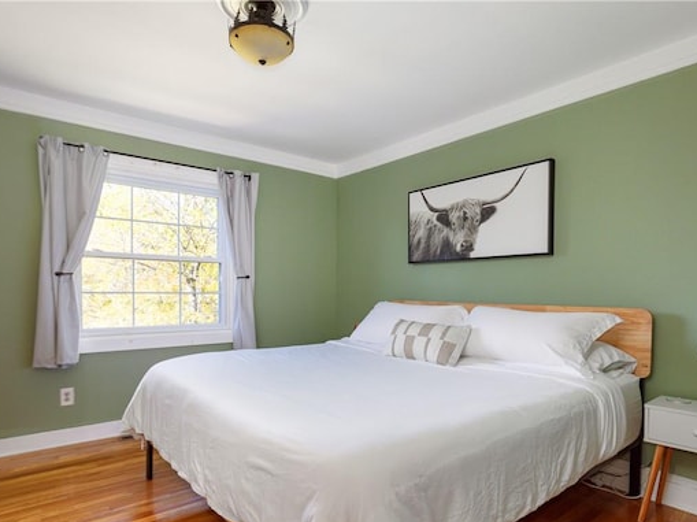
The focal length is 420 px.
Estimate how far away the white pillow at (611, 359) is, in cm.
229.7
